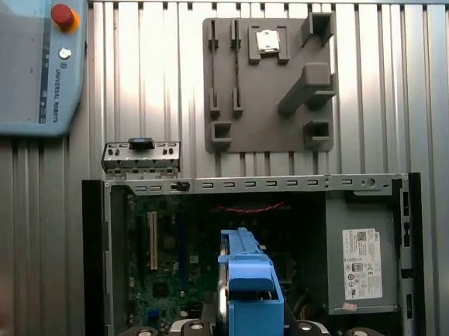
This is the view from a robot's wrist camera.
Range to the grey power-supply box @ (361, 256)? In cm, please. Format: JSON

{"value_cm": 33.8}

how far away is the small metal bracket @ (140, 155) from the grey fixture plate @ (268, 77)
In cm, please. Format: JSON

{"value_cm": 25.9}

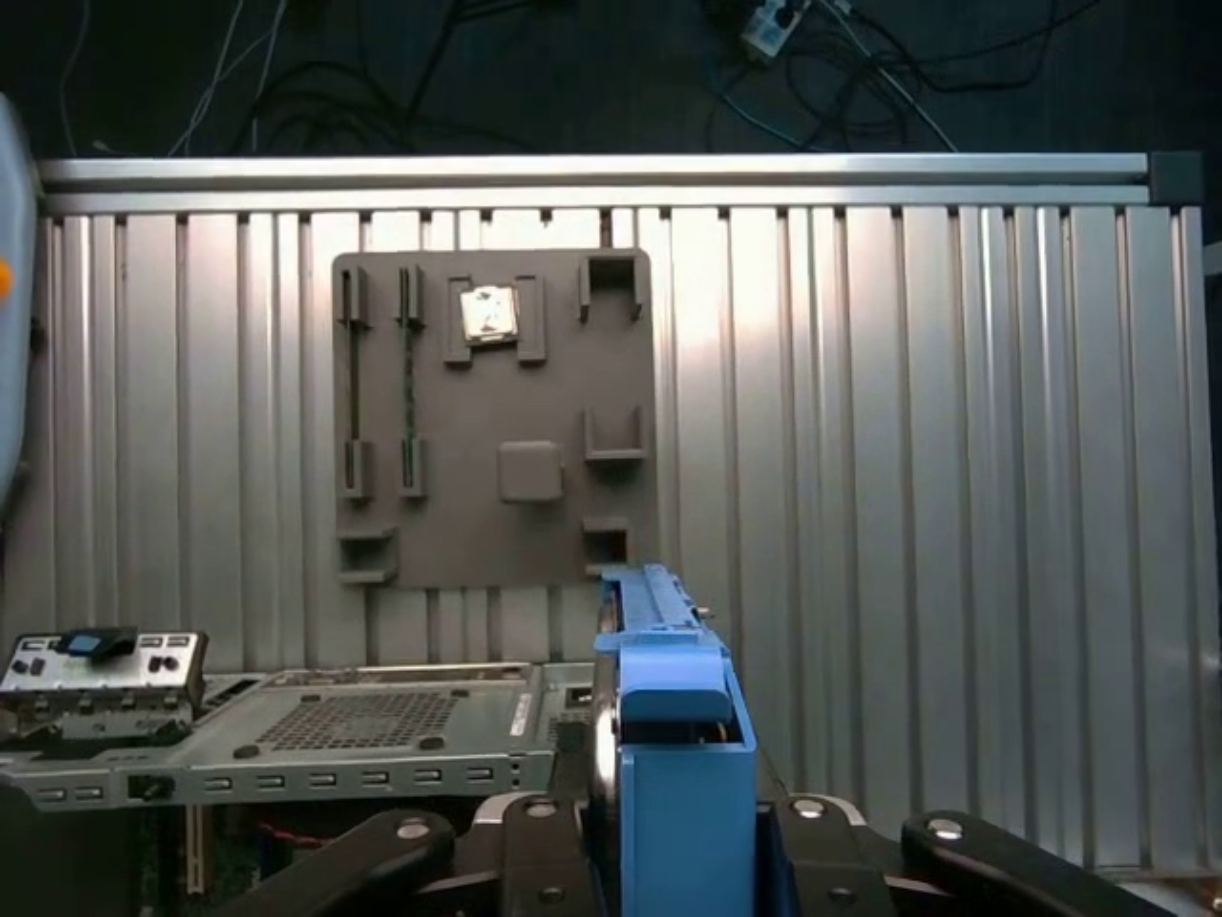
Range to the grey tray @ (495, 421)? In cm, please. Format: JSON

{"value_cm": 49.0}

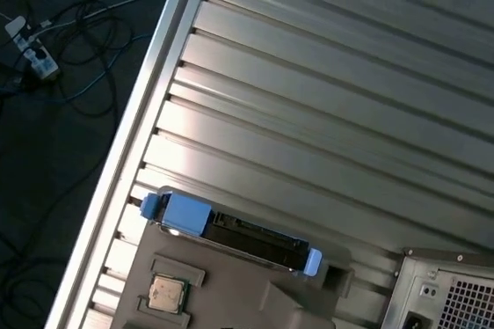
Range to the grey tray @ (221, 296)? In cm, please. Format: JSON

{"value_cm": 36.4}

